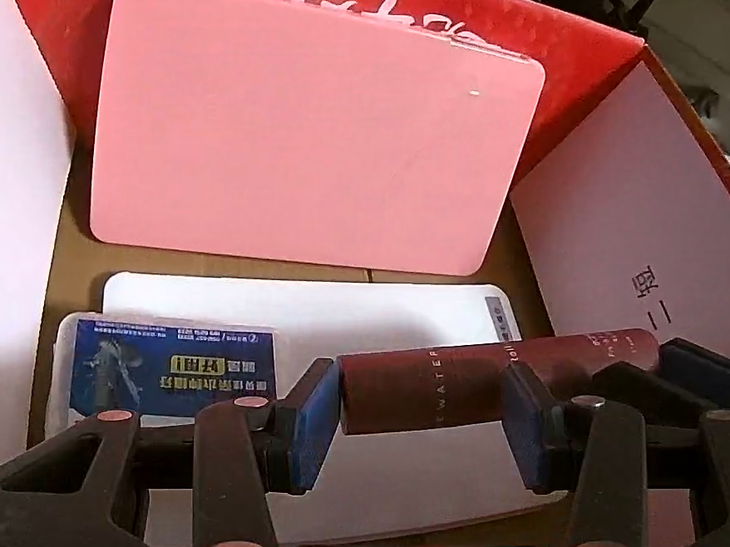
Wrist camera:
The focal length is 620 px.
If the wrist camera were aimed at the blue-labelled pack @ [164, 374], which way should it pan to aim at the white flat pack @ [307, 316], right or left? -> Right.
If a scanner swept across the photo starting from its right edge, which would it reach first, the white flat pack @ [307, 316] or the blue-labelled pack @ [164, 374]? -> The white flat pack.
